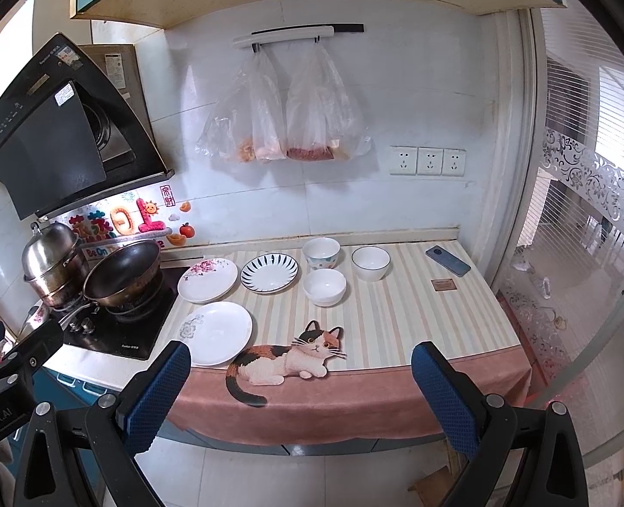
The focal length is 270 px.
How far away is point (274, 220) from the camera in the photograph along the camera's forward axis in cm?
87.0

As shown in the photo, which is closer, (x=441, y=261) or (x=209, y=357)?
(x=209, y=357)

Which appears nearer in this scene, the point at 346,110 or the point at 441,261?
the point at 346,110

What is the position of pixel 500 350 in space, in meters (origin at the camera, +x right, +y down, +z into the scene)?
(0.474, 0.234, 0.507)

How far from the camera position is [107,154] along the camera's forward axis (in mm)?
599

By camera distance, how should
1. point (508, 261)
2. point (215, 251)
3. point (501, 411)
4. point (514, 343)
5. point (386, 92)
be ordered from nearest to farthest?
point (501, 411) → point (514, 343) → point (386, 92) → point (508, 261) → point (215, 251)

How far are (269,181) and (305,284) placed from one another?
0.33m

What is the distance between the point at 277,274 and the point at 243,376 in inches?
14.06

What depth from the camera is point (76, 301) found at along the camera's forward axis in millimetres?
700

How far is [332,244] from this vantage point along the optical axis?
2.739 ft

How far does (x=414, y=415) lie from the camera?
499 mm

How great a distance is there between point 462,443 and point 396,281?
716 mm

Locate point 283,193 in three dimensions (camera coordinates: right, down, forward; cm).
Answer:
(-8.9, -18.6, 81.1)

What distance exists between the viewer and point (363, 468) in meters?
0.87

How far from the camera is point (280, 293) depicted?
0.75 m

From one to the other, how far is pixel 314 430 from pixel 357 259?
0.49 meters

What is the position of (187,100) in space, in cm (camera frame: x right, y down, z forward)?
(-35.2, -44.7, 61.3)

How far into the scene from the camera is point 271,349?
23.41 inches

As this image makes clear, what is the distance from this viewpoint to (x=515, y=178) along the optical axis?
0.59 metres

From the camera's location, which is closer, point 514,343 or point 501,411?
point 501,411

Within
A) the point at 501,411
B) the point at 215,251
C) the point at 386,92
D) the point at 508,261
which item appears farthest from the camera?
the point at 215,251

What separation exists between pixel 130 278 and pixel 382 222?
0.88 metres

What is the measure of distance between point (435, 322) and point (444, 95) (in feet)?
2.10
